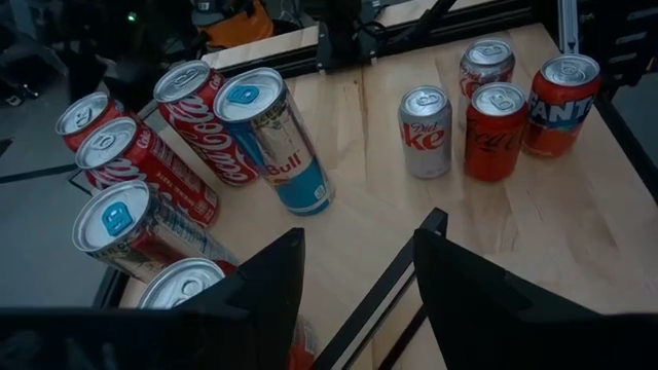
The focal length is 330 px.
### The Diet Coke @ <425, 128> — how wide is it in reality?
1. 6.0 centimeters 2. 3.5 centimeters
1

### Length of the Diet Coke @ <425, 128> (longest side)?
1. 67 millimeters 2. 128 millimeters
2

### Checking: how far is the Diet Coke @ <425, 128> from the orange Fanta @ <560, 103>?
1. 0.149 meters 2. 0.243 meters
1

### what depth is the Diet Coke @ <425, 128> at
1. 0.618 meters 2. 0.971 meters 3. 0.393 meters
3

